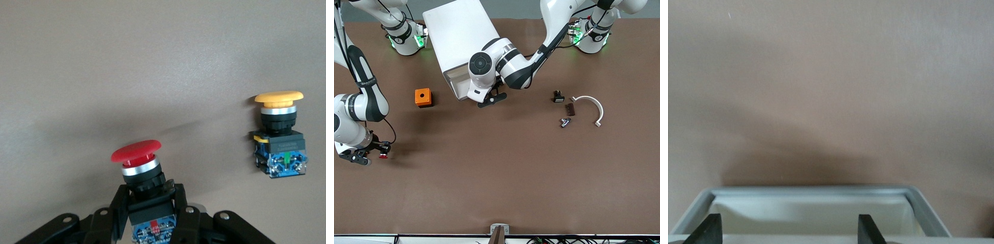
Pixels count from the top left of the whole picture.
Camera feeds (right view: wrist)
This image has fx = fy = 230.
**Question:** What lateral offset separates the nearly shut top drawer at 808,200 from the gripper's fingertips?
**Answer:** Approximately 1.6cm to the right.

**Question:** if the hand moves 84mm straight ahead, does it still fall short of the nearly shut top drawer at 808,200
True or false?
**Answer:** true

